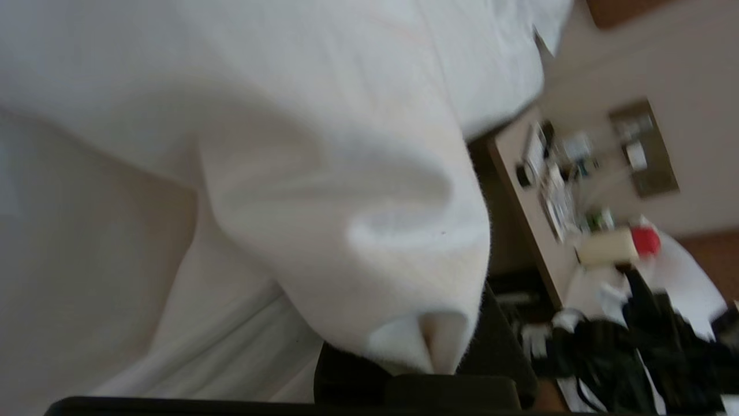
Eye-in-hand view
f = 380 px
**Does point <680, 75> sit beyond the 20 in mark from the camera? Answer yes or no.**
yes

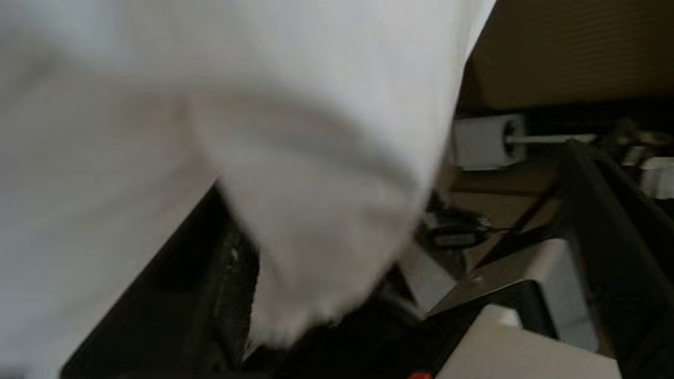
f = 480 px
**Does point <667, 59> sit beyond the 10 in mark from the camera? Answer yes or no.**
yes

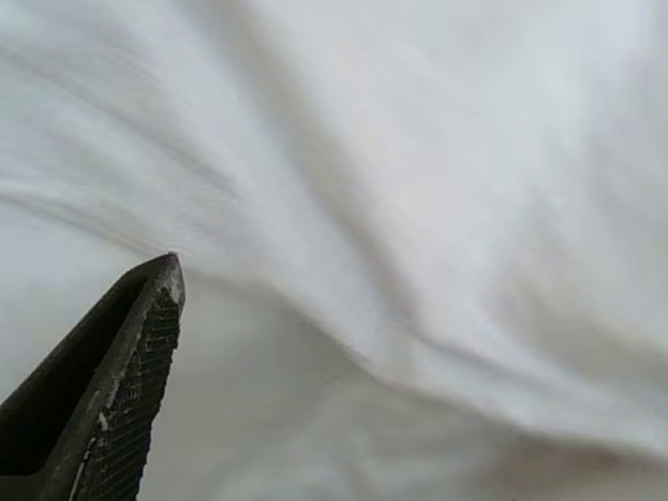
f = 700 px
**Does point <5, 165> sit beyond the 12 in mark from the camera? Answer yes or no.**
no

